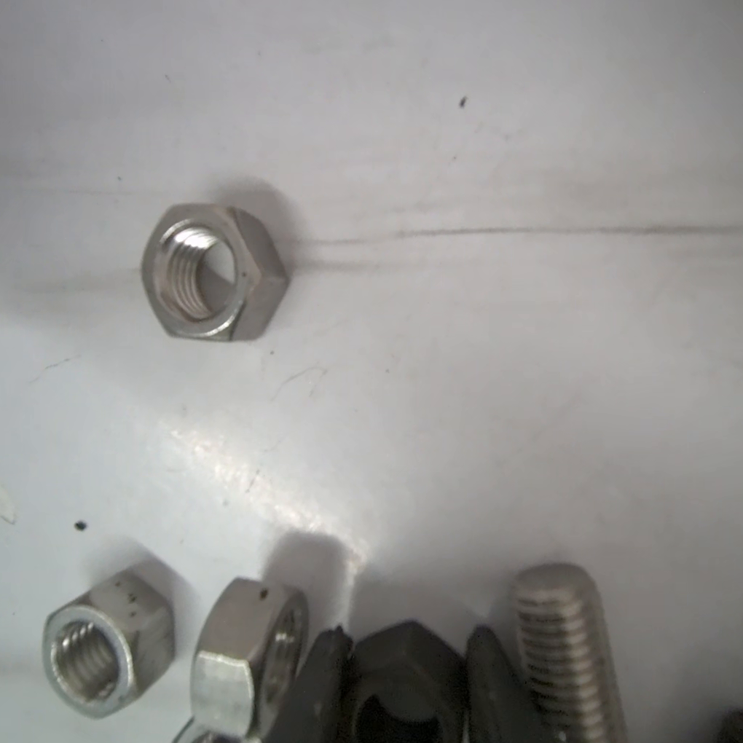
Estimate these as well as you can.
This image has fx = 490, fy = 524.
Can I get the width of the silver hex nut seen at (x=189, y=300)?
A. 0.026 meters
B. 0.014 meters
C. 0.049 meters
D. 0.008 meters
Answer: A.
